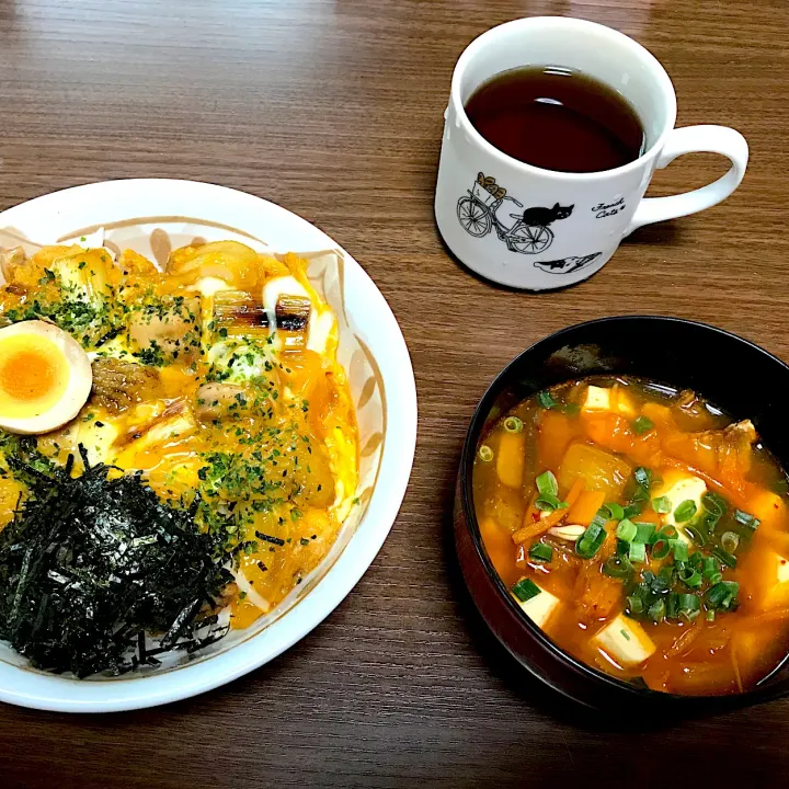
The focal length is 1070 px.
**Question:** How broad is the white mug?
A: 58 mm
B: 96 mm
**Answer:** B

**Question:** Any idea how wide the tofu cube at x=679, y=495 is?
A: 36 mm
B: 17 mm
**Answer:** B

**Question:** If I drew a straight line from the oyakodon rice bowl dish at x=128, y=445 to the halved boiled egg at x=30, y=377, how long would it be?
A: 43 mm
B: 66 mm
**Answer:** A

